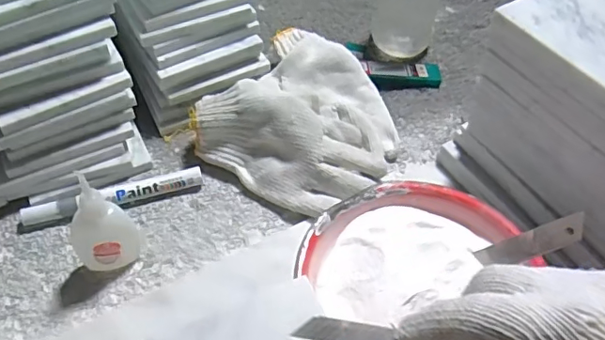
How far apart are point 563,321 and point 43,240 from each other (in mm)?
372

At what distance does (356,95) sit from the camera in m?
0.512

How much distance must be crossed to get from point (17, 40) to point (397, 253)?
0.303 m

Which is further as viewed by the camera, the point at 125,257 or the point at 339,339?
the point at 125,257

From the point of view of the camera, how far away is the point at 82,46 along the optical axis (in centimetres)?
40.6

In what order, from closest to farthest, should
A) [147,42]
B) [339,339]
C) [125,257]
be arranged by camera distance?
1. [339,339]
2. [125,257]
3. [147,42]

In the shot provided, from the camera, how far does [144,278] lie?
407 mm

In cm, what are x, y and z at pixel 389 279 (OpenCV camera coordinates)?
(5.7, 7.2, 35.4)

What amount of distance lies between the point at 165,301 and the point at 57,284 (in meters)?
0.087

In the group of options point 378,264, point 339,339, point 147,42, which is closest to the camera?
point 339,339

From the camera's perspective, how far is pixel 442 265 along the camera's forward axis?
0.368 m

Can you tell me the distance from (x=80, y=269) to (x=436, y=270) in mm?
263

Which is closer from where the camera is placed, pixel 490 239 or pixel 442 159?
pixel 490 239

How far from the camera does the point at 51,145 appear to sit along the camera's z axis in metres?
0.423

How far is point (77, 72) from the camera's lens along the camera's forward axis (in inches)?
16.32

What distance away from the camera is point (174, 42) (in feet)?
1.528

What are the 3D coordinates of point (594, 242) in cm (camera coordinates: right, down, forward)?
(20.7, 5.2, 38.5)

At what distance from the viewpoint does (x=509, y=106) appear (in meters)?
0.397

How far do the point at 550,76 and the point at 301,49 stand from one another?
9.05 inches

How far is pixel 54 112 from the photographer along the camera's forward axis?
0.411m

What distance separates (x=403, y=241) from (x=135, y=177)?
0.775 ft

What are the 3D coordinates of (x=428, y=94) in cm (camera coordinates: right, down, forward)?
(12.9, -7.7, 55.3)
